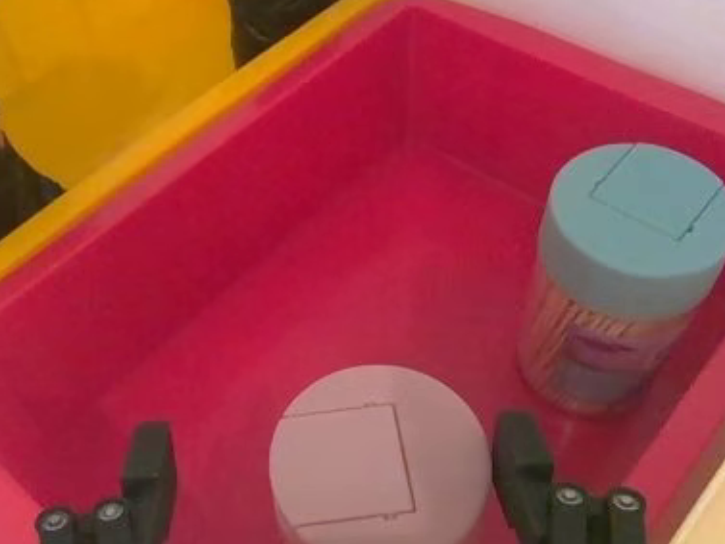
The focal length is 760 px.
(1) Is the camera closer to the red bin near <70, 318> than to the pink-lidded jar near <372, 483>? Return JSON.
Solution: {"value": false}
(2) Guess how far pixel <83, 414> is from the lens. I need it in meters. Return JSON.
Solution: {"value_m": 0.266}
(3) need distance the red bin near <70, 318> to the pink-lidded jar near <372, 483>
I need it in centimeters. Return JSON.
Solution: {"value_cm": 12.5}
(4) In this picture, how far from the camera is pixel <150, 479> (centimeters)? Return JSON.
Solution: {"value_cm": 14.5}
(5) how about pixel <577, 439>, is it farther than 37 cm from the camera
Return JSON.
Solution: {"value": false}
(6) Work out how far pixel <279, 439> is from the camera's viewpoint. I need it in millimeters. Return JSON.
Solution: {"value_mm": 175}
